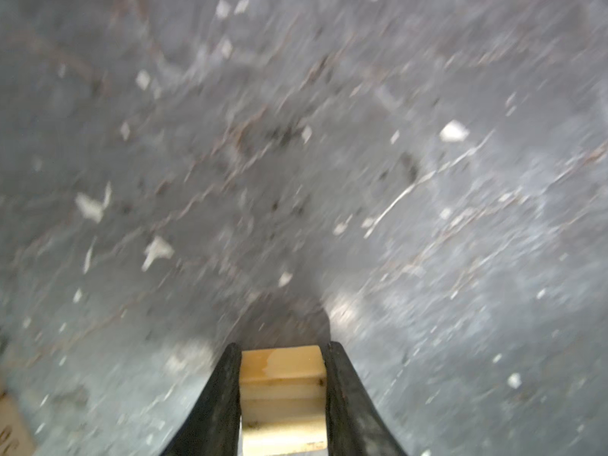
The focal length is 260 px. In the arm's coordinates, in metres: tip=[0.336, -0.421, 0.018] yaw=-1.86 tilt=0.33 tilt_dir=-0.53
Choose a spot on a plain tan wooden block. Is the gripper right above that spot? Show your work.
Plain tan wooden block: at (282, 394)
Spot straight below the gripper: (283, 363)
Error right in the image ≈ -0.001 m
Error up in the image ≈ 0.000 m
Image right, in the arm's axes = (cos(yaw), sin(yaw)) = (cos(-1.86), sin(-1.86)) = (-0.285, -0.958)
Image up, in the arm's axes = (-sin(yaw), cos(yaw)) = (0.958, -0.285)
Move = error right × image right + error up × image up = -0.001 × (-0.285, -0.958) + 0.000 × (0.958, -0.285) = (0.000, 0.001) m
New position = tip + move = (0.336, -0.421) + (0.000, 0.001) = (0.336, -0.420) m
Distance to move = √(0.000² + 0.001²) = 0.001 m
Lined up (within 0.02 m)? 0.001 < 0.02, so yes
